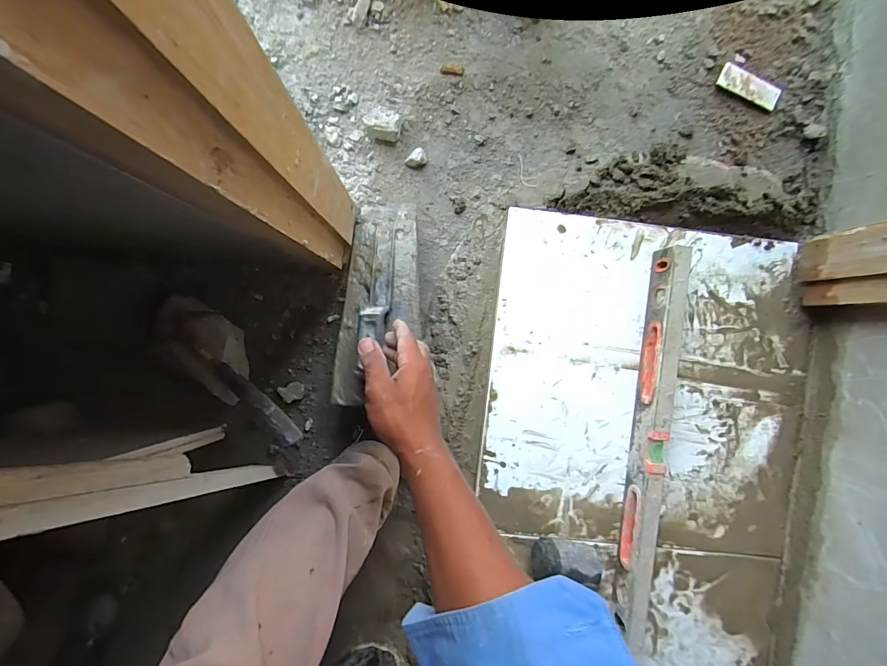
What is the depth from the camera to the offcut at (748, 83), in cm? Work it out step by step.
Edges: (720, 71), (778, 100)
True size parallel to the image plane ≈ 10.3 cm
Apparent size = √((778 - 720)² + (100 - 71)²) = 65 px
Focal length ≈ 420 px
Depth = focal length · true size / apparent size = 420 · 10.3 / 65 = 66.6 cm
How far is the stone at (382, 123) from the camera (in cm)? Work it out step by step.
Edges: (363, 121), (402, 121)
True size parallel to the image plane ≈ 6.1 cm
Apparent size = 402 - 363 = 39 px
Depth = focal length · true size / apparent size = 420 · 6.1 / 39 = 65.7 cm
